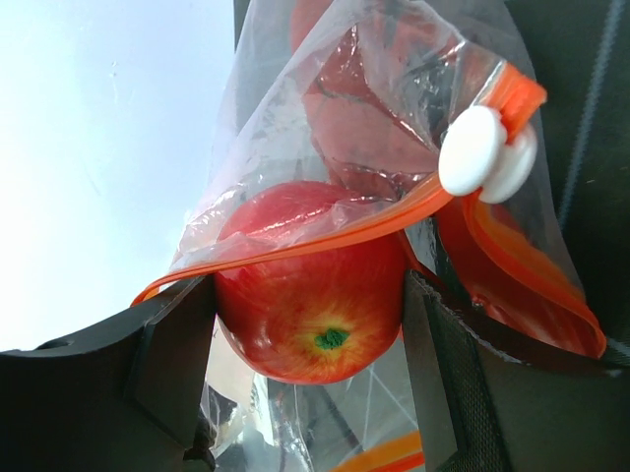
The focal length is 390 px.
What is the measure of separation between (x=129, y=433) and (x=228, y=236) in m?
0.069

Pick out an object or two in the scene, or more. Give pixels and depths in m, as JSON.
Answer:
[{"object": "white slider", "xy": [487, 152], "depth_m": 0.087}, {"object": "zipper strip", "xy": [325, 241], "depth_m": 0.116}, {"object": "round red fruit", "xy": [310, 305], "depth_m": 0.123}]

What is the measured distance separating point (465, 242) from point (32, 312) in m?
0.707

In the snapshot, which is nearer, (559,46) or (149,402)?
(149,402)

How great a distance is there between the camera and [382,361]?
255 millimetres

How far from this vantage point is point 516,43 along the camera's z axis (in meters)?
0.142

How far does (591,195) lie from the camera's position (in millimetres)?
123

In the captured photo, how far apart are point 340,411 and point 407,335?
0.216 m

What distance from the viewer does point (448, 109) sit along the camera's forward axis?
6.58 inches

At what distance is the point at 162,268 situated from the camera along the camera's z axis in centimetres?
67.4

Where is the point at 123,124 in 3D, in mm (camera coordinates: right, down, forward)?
(-292, -169, 579)

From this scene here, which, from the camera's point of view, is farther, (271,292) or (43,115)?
(43,115)

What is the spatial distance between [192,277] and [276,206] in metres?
0.037

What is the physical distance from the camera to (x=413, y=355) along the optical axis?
13.3cm

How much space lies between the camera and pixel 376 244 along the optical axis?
0.128m

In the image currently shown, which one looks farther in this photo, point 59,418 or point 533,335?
point 533,335

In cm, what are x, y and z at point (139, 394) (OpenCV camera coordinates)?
(-3.8, 3.4, 8.3)

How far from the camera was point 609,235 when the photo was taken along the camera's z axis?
118mm
